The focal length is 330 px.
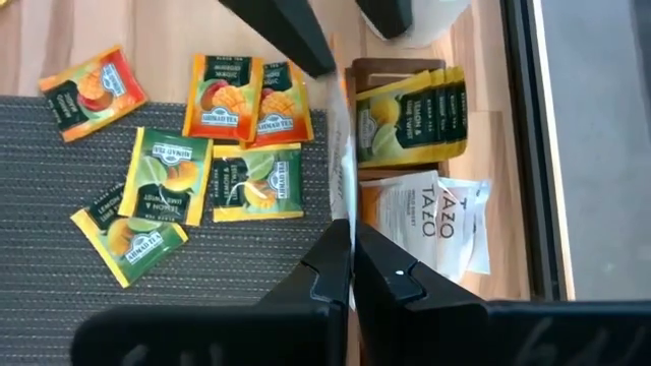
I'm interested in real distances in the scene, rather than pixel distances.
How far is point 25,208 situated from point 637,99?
173.5 cm

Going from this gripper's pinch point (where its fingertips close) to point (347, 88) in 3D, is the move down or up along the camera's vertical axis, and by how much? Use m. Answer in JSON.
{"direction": "up", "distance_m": 0.090}

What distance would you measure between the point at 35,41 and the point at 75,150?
10.9 centimetres

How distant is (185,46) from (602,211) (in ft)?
4.691

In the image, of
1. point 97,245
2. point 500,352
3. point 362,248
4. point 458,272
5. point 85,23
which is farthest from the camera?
point 85,23

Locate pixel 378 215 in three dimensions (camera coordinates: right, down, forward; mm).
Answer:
(43, 26, 255)

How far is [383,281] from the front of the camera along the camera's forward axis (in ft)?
0.228

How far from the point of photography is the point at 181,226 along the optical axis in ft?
0.926

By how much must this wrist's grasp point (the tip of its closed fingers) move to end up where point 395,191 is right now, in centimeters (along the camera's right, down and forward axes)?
(4.3, -1.1, 13.8)

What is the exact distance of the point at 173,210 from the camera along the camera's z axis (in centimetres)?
28.1

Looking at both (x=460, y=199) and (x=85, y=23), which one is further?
(x=85, y=23)

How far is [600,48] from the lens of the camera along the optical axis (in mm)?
1231

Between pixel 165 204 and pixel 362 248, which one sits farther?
pixel 165 204

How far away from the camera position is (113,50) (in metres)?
0.296

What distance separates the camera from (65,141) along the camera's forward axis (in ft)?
0.938

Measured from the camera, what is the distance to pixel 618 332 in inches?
1.38

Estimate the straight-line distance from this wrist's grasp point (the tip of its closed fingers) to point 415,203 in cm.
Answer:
13.5

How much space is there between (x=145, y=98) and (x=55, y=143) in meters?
0.087

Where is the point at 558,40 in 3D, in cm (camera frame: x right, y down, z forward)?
(87.7, -52.4, 122.0)

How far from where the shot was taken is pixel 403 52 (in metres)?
0.312

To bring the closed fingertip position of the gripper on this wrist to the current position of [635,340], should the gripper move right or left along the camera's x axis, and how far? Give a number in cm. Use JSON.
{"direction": "right", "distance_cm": 2.3}

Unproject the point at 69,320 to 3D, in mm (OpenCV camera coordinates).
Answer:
(-208, 115, 270)

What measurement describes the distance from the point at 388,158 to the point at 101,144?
0.808 ft

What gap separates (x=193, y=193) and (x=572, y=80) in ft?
4.698

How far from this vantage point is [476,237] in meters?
0.214

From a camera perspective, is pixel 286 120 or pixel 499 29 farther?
pixel 499 29

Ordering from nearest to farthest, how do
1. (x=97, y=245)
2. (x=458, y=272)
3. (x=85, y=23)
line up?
(x=458, y=272) < (x=97, y=245) < (x=85, y=23)
